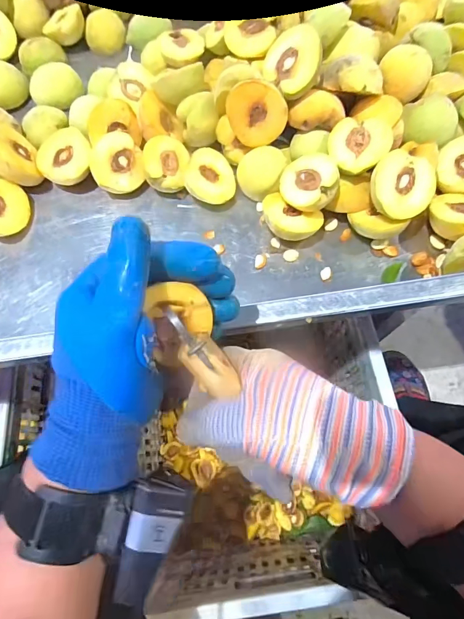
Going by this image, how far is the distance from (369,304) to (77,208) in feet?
1.09

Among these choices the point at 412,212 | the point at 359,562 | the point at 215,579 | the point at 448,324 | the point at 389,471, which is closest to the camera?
the point at 389,471

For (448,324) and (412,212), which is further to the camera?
(448,324)

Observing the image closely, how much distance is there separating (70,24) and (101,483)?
0.57 meters

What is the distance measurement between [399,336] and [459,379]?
0.443ft

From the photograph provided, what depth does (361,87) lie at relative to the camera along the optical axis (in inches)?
14.29

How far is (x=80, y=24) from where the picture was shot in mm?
503

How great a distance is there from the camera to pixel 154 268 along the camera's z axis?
228 mm

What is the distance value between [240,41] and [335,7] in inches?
4.10

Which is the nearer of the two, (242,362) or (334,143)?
(242,362)

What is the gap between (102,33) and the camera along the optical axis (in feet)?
1.66

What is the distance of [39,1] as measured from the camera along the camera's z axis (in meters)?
0.53

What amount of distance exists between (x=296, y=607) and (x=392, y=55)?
0.58 metres

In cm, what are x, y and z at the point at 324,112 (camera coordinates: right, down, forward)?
(9.1, -19.4, 37.2)

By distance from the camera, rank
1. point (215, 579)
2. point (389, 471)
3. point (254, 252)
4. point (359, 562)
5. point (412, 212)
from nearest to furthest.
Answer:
1. point (389, 471)
2. point (359, 562)
3. point (412, 212)
4. point (254, 252)
5. point (215, 579)

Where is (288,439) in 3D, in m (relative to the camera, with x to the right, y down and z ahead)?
(0.030, 0.069, 0.200)

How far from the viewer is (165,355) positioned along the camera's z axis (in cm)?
24.8

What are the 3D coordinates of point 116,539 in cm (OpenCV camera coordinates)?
(-6.6, 13.1, 21.5)

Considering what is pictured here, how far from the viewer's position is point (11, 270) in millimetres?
402

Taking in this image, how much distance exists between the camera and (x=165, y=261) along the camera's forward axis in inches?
8.80

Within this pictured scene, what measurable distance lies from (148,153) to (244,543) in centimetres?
58.2

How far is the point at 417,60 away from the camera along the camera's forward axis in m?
0.39

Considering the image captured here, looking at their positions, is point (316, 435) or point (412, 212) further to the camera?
point (412, 212)
